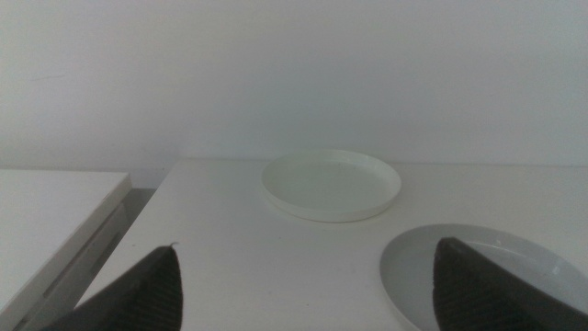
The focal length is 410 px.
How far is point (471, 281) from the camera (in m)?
0.095
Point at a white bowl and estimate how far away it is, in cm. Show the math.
Position in the image: (332, 184)
Opposite edges: (264, 186), (401, 186)
Size in pixels = 401 − 264 = 137 px
True size ≈ 17.7 cm
Distance = focal length × true size / size in pixels = 410 × 17.7 / 137 = 53.0 cm
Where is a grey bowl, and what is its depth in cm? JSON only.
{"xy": [414, 270], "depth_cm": 40.3}
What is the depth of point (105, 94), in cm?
61.0
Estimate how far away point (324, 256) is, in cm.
42.3
